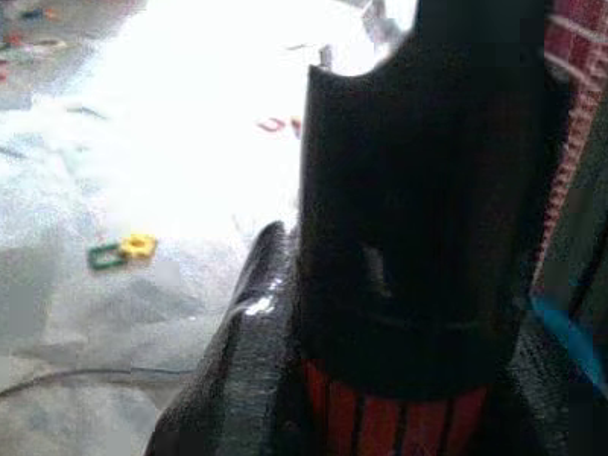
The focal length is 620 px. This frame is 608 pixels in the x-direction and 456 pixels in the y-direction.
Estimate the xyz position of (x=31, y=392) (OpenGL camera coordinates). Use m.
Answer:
(-0.448, -0.272, -1.034)

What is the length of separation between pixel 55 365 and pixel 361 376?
113.5cm

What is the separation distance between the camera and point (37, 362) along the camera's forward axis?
1087 millimetres

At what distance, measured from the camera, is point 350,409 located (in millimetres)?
62

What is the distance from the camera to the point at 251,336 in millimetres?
65

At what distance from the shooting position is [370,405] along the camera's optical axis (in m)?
0.060

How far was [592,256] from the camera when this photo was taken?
0.961 metres

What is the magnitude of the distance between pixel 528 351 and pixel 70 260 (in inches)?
53.00

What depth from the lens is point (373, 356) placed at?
0.058 metres

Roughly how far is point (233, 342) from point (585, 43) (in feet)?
2.728

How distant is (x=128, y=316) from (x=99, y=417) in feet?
0.749

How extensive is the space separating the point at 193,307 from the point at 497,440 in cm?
117.6

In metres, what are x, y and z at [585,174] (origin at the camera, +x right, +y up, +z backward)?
(0.401, 0.077, -0.872)

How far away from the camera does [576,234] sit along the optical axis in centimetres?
93.2

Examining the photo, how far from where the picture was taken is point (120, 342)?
113.1 centimetres

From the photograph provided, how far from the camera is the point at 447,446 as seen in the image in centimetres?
6.3

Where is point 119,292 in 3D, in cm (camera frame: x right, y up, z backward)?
(-36.1, -12.7, -123.7)
